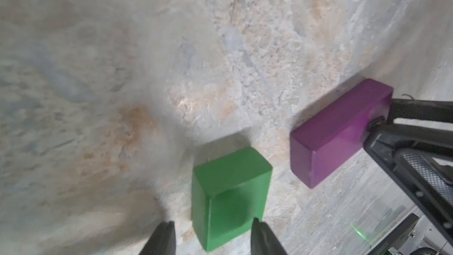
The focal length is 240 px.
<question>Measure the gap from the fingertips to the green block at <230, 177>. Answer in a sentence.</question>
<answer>The distance from the fingertips to the green block at <230, 177> is 0.025 metres.</answer>
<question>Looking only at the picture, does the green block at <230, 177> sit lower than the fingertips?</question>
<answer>No.</answer>
